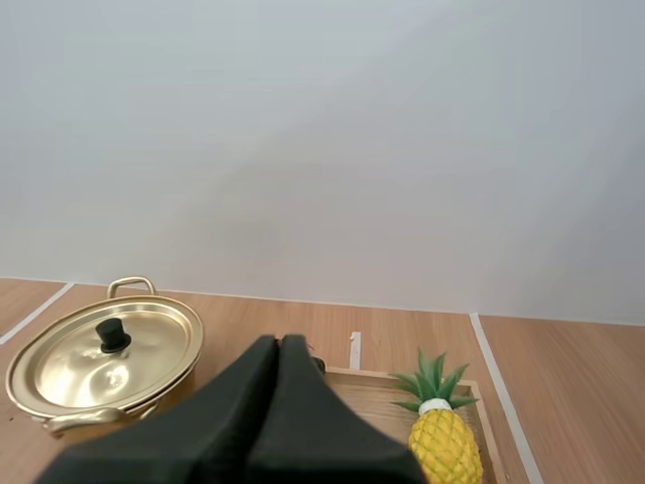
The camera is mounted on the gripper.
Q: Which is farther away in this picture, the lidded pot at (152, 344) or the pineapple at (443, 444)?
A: The more distant is the lidded pot.
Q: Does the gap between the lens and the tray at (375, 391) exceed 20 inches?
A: No.
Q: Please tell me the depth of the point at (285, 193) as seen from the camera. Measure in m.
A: It's roughly 0.496 metres from the lens.
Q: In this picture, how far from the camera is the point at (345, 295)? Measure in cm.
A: 56.4 centimetres or so.
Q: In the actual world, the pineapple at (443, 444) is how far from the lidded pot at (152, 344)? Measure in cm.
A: I get 28.1 centimetres.
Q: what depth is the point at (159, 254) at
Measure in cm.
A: It's 56.5 centimetres away.
